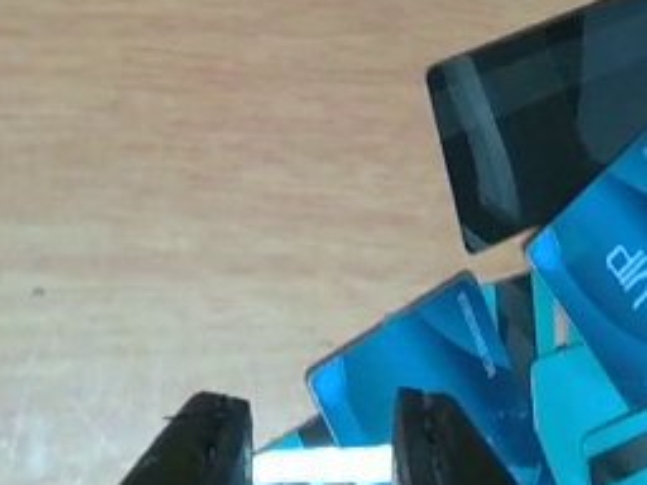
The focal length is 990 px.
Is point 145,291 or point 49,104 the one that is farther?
point 145,291

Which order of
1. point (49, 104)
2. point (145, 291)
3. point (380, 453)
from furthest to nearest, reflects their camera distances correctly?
1. point (380, 453)
2. point (145, 291)
3. point (49, 104)

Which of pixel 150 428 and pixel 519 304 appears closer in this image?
pixel 150 428

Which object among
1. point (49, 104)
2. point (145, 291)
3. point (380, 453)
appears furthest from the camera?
point (380, 453)

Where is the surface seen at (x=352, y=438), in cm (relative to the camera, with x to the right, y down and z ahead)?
(0.8, 5.0, 26.9)

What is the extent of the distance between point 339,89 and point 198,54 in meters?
0.038

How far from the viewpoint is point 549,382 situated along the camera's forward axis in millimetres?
292

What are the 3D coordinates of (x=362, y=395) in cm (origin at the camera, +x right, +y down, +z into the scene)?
(1.0, 3.9, 26.7)

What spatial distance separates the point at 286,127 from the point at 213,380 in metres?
0.064

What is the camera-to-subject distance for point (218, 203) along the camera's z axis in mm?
237

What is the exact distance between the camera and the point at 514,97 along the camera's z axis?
0.263 metres

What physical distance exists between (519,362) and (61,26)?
15.7 centimetres

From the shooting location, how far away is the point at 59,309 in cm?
22.7

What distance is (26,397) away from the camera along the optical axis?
0.230m

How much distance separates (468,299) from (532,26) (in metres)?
0.076

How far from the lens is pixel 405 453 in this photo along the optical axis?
8.9 cm

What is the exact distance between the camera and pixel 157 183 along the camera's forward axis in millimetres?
229

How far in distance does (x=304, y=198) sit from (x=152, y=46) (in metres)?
0.054

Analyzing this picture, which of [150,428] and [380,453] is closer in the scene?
[150,428]

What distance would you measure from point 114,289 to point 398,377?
8.2 centimetres

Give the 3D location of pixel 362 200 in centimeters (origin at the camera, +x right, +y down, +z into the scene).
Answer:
(1.0, -1.1, 25.3)

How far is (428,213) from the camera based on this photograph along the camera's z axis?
26.2cm

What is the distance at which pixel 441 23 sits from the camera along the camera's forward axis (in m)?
0.249
